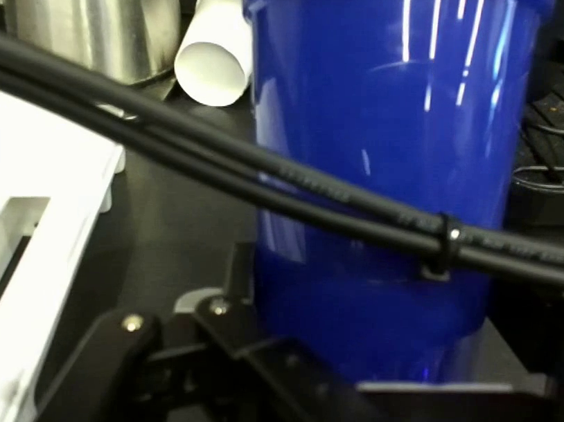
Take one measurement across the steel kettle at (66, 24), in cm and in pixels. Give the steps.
Physical span ≈ 11.9 cm
Endpoints: (6, 24), (179, 24)
Span in the image = 179 - 6 = 173 px
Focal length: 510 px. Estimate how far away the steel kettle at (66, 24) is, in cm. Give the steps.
Distance from the camera = focal length · physical span / span in the image = 510 · 11.9 / 173 = 35.1 cm
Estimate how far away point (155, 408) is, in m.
0.11
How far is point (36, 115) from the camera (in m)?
0.25
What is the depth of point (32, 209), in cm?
23.1
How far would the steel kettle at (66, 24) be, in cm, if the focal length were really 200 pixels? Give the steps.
Distance from the camera = focal length · physical span / span in the image = 200 · 11.9 / 173 = 13.8 cm
